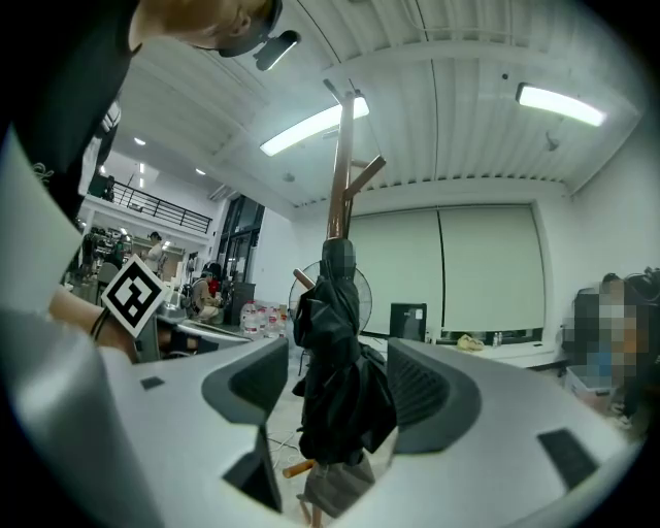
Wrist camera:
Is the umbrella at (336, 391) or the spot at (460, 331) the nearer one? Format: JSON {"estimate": "umbrella at (336, 391)"}
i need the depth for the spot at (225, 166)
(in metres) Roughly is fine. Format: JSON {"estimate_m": 1.88}
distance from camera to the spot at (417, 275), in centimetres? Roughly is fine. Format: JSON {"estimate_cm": 226}
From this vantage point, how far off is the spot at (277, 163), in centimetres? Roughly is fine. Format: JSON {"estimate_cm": 203}
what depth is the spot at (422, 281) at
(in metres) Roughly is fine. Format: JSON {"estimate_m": 2.21}
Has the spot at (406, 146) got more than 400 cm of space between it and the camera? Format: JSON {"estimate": false}
